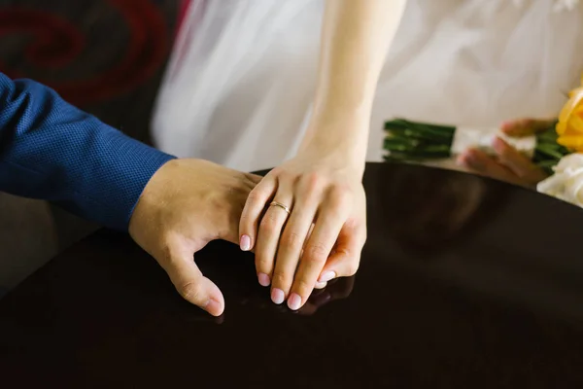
- The light ribbon on bouquet at column 488, row 140: how long? Roughly is fine.
- 89 mm
- What is the depth value of the light ribbon on bouquet at column 488, row 140? Roughly is fine.
- 1042 mm
- At what distance from the camera does the bouquet at column 462, row 140 appear? Roughly is fine.
- 1051 mm
